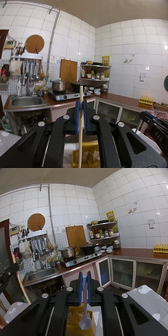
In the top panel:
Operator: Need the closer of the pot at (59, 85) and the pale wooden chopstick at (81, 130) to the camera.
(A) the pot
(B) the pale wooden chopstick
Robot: B
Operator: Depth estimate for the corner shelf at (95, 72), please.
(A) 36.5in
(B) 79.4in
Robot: B
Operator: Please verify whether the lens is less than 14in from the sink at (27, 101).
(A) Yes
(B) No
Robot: B
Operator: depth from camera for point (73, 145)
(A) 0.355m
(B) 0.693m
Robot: A
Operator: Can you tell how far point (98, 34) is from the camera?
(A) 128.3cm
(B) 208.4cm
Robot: B
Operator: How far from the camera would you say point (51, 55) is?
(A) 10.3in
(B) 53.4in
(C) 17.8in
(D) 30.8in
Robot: B
